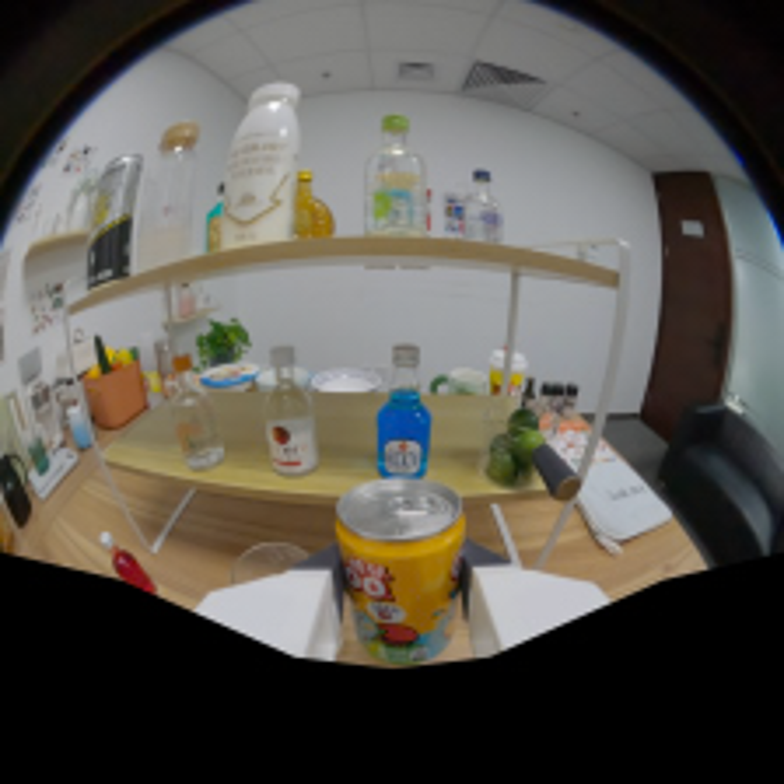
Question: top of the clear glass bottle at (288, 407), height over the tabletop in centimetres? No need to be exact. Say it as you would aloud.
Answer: twenty-five centimetres

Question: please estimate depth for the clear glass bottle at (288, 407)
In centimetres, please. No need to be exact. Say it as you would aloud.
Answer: twenty-one centimetres

